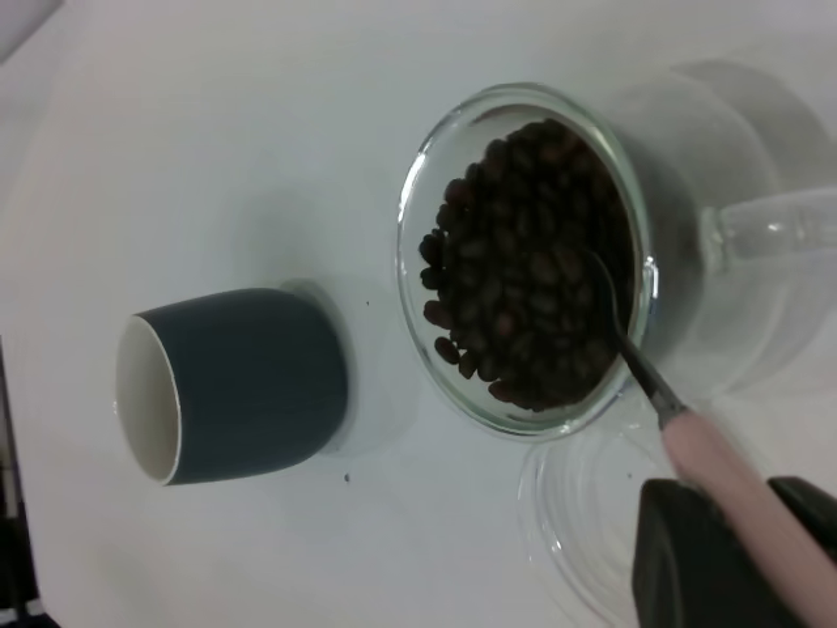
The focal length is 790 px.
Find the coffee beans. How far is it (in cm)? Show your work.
Position in the image: (523, 263)
Endpoints: (508, 401), (531, 124)
Size in pixels = √((531 - 508)² + (401 - 124)²) = 278 px
Actual size ≈ 7.4 cm
Depth = focal length × actual size / size in pixels = 790 × 7.4 / 278 = 21.0 cm
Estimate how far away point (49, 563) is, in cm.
88.1
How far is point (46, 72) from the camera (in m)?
0.679
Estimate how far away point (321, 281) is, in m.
0.406
